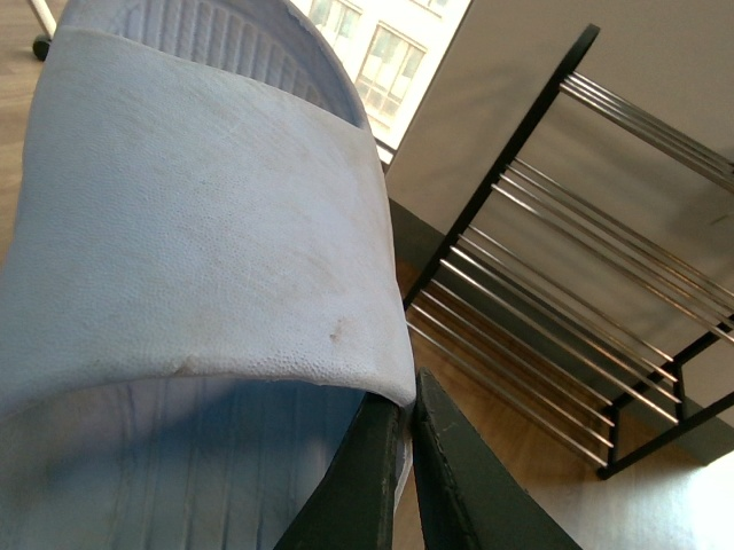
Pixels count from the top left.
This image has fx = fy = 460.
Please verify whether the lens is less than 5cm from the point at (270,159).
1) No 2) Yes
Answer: 1) No
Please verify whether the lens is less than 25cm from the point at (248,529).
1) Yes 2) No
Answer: 1) Yes
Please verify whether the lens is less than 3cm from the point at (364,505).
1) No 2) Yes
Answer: 1) No
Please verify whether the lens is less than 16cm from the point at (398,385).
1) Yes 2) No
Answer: 1) Yes
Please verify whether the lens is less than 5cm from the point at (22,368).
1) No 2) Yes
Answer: 1) No
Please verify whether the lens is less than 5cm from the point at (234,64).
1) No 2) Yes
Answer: 1) No
